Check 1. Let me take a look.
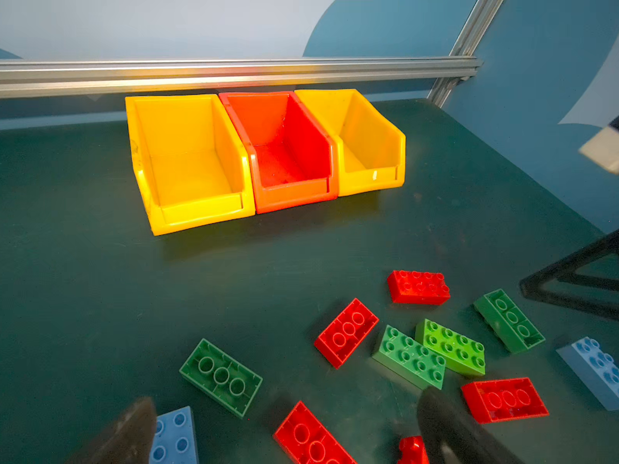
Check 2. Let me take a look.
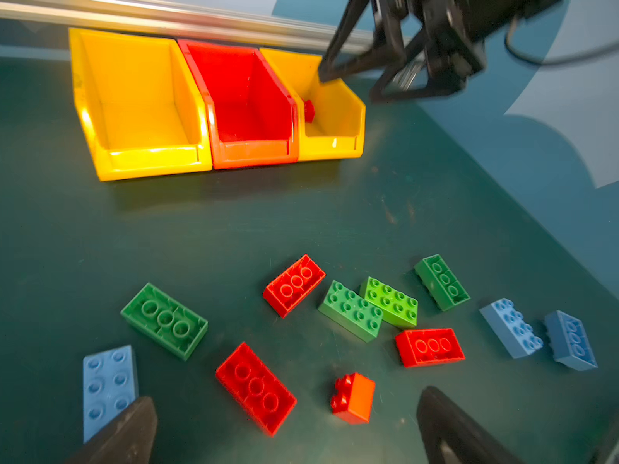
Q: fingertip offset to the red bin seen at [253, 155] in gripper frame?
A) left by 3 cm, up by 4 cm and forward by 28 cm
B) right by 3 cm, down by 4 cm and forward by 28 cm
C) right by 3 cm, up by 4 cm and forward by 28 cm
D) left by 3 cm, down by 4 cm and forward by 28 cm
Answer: A
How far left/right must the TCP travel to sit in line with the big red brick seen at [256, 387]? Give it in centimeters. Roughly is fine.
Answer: Left by 2 cm
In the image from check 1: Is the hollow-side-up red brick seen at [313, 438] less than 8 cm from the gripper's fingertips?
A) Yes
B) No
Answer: B
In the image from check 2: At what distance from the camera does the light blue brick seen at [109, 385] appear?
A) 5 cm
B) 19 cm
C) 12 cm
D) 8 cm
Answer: B
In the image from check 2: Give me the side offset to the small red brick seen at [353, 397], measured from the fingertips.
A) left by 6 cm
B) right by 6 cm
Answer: B
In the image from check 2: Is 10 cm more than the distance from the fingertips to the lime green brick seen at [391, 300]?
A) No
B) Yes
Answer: A
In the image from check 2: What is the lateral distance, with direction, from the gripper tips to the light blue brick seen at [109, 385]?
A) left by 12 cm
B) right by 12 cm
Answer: A
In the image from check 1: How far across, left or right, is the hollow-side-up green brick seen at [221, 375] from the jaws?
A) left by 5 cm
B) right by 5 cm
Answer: A
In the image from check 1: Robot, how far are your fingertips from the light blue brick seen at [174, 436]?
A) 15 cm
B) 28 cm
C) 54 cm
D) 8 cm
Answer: A
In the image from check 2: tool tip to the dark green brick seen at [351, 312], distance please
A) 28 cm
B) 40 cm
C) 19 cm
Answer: C
